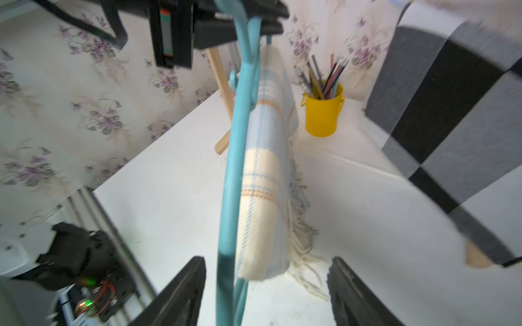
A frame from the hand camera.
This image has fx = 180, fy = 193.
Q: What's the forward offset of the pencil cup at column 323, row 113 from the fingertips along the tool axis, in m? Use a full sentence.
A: The pencil cup at column 323, row 113 lies ahead of the gripper tips, along the gripper axis, by 0.410 metres.
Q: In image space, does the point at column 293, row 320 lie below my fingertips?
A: Yes.
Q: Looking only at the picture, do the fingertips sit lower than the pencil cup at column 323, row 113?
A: Yes.
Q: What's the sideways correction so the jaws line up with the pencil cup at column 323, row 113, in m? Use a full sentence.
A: Laterally, the pencil cup at column 323, row 113 lies away from the gripper tips by 0.151 metres right.
